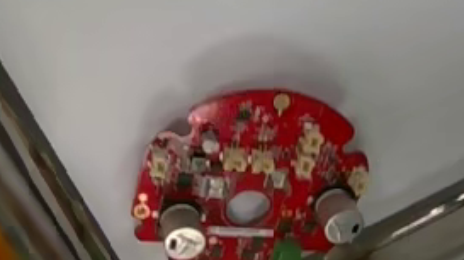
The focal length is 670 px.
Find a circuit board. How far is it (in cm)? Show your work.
Position in the image: (248, 180)
Edge pixels: (138, 183), (367, 183)
Size in pixels = 367 - 138 = 229 px
True size ≈ 9.0 cm
Distance from the camera = focal length * true size / size in pixels = 670 * 9.0 / 229 = 26.3 cm
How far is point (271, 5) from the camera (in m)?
0.248
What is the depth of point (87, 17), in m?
0.234
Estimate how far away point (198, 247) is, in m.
0.251
